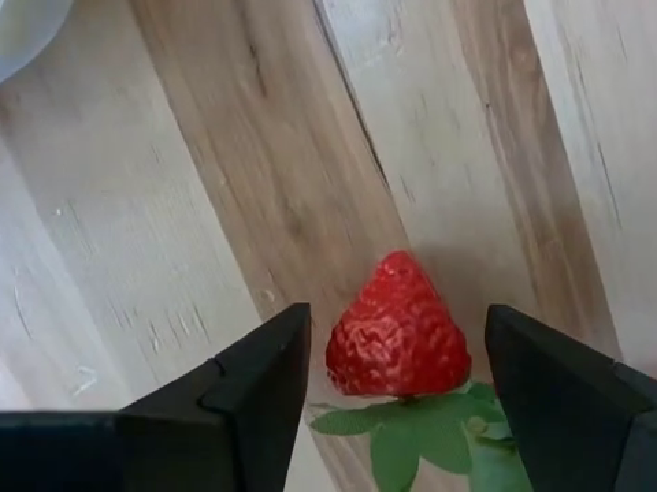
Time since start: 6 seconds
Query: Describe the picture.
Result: Two black gripper fingers are on either side of a red strawberry with green leaves, on a wood-patterned surface with part of a pale object in the top left corner.
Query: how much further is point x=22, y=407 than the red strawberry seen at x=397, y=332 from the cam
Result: approximately 4.2 cm
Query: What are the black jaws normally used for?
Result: Gripping and picking up objects
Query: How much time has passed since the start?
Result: 6 seconds have passed since the start.
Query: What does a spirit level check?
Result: Whether a surface is level or plumb
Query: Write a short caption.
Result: A red strawberry with green leaves sits between two black gripper fingers on a wooden surface.
